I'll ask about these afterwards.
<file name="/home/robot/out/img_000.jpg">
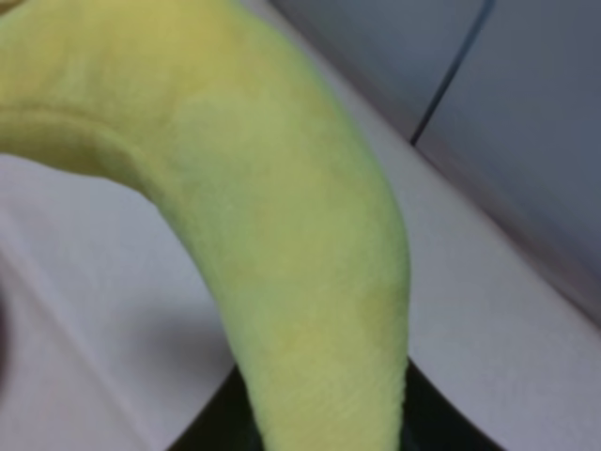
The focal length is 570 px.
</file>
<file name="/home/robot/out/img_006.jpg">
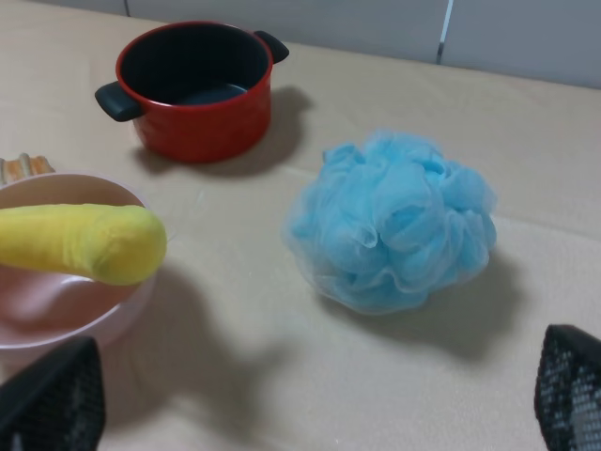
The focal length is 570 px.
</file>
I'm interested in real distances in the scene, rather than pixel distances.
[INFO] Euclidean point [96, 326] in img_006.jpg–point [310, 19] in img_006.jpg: 47.6 centimeters
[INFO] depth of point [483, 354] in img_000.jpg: 28.0 centimeters
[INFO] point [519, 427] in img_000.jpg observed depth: 27.3 centimeters
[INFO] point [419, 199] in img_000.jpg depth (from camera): 29.9 centimeters
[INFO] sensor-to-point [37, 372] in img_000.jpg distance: 26.9 centimeters
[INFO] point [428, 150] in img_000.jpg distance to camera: 30.8 centimeters
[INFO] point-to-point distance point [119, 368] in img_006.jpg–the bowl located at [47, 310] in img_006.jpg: 7.8 centimeters
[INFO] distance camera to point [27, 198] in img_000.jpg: 29.0 centimeters
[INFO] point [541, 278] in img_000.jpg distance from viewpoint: 29.2 centimeters
